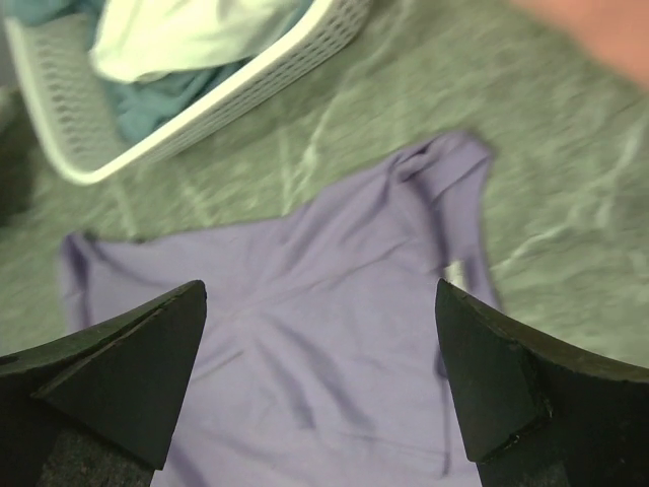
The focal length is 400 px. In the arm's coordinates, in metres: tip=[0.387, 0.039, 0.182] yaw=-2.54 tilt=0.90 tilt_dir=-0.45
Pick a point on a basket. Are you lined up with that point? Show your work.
Basket: pixel (71, 114)
Where the gripper would land if lowered vertically: (449, 242)
Offset right in the image ≈ -0.358 m
Offset up in the image ≈ 0.113 m
Image right, in the arm's axes = (cos(yaw), sin(yaw)) = (cos(-2.54), sin(-2.54)) = (-0.824, -0.566)
Image up, in the arm's axes = (-sin(yaw), cos(yaw)) = (0.566, -0.824)
Move = offset right · image right + offset up · image up = -0.358 · (-0.824, -0.566) + 0.113 · (0.566, -0.824) = (0.359, 0.110) m
Goal = tip + move = (0.387, 0.039) + (0.359, 0.110) = (0.746, 0.149) m
Length of the move = √(0.359² + 0.110²) = 0.375 m
Lined up (within 0.02 m)? 0.375 ≥ 0.02, so no
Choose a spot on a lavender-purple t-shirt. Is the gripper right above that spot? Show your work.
Lavender-purple t-shirt: pixel (318, 388)
Where the gripper would land if lowered vertically: (449, 242)
Offset right in the image ≈ -0.110 m
Offset up in the image ≈ -0.139 m
Image right, in the arm's axes = (cos(yaw), sin(yaw)) = (cos(-2.54), sin(-2.54)) = (-0.824, -0.566)
Image up, in the arm's axes = (-sin(yaw), cos(yaw)) = (0.566, -0.824)
Move = offset right · image right + offset up · image up = -0.110 · (-0.824, -0.566) + (-0.139) · (0.566, -0.824) = (0.012, 0.177) m
Goal = tip + move = (0.387, 0.039) + (0.012, 0.177) = (0.399, 0.216) m
Length of the move = √(0.012² + 0.177²) = 0.177 m
Lined up (within 0.02 m)? 0.177 ≥ 0.02, so no
